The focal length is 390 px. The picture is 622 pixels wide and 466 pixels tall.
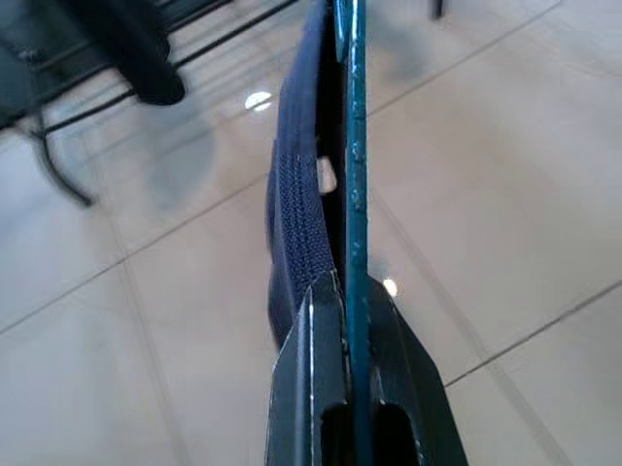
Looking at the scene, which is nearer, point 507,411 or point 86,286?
point 507,411

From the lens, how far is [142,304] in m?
0.816

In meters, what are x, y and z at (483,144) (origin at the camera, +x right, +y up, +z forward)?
(0.359, 0.164, 0.800)

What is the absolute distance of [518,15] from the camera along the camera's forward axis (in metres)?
0.876

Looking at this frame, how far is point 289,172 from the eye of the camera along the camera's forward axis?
0.403 feet

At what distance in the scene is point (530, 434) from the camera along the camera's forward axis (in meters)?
0.561

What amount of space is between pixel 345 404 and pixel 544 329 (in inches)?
26.75

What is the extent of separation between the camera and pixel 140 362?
0.767 metres

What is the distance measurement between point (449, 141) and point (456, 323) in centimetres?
37.9

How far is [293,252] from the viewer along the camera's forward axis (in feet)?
0.355

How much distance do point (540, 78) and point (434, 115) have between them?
23.3cm

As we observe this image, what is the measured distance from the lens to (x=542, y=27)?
852 mm

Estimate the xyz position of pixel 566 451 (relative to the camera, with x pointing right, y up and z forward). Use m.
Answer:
(0.362, -0.322, 0.542)

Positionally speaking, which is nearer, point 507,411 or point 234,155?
point 507,411

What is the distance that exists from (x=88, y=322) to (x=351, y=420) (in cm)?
92.0

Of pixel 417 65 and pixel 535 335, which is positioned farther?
pixel 417 65

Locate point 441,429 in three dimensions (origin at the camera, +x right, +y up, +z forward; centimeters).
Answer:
(2.1, -3.2, 6.1)

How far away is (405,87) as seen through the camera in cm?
86.8

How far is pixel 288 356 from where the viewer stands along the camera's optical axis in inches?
2.82

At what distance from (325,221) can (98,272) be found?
0.911 m

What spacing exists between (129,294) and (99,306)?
7.3cm
